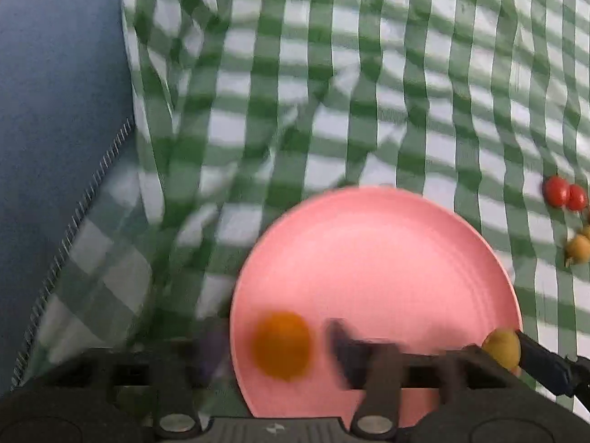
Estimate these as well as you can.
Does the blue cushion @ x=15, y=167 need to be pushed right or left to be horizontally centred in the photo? Right
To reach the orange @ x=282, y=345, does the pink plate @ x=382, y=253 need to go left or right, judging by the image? Left
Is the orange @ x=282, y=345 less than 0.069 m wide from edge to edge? Yes
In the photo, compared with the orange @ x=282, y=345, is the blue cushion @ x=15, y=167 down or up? Up
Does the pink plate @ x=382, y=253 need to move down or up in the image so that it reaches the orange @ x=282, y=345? Down
